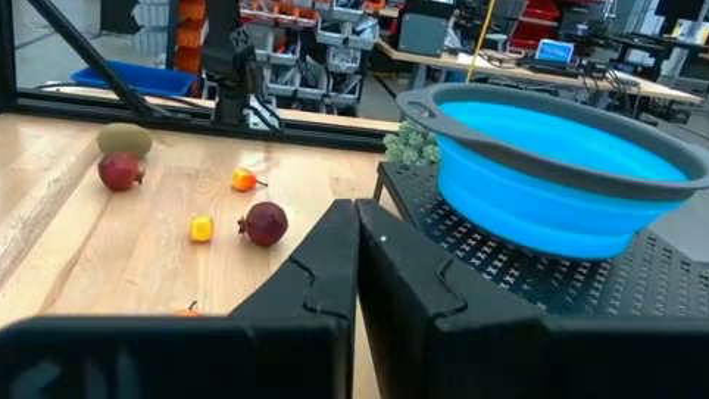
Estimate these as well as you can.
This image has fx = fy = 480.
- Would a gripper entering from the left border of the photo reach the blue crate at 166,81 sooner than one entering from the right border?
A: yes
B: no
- A
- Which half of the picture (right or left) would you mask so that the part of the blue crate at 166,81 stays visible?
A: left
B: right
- B
